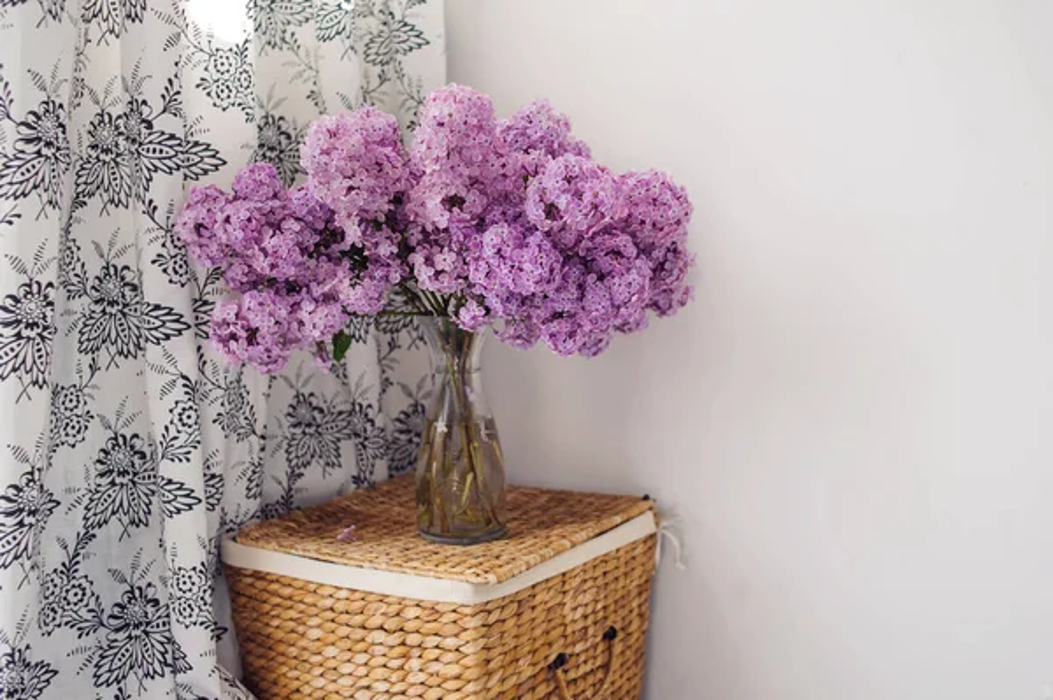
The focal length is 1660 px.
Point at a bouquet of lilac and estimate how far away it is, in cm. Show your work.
Pixel: (441, 235)
Opposite edges: (188, 242), (687, 225)
Size in pixels = √((687 - 188)² + (242 - 225)²) = 499 px
Real size ≈ 51.9 cm
Distance = focal length · real size / size in pixels = 1660 · 51.9 / 499 = 172.7 cm
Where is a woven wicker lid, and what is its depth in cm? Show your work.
Pixel: (434, 560)
Opposite edges: (237, 539), (651, 504)
Size in pixels = √((651 - 237)² + (539 - 504)²) = 415 px
Real size ≈ 47.6 cm
Distance = focal length · real size / size in pixels = 1660 · 47.6 / 415 = 190.4 cm
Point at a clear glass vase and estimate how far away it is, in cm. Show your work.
Pixel: (458, 444)
Opposite edges: (450, 320), (464, 542)
Size in pixels = √((464 - 450)² + (542 - 320)²) = 222 px
Real size ≈ 25.2 cm
Distance = focal length · real size / size in pixels = 1660 · 25.2 / 222 = 188.4 cm
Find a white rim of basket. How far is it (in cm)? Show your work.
Pixel: (430, 583)
Opposite edges: (223, 562), (655, 530)
Size in pixels = √((655 - 223)² + (562 - 530)²) = 433 px
Real size ≈ 47.2 cm
Distance = focal length · real size / size in pixels = 1660 · 47.2 / 433 = 181.0 cm
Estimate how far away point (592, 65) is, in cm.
205.1
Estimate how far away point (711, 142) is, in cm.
197.5
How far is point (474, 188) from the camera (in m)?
1.709
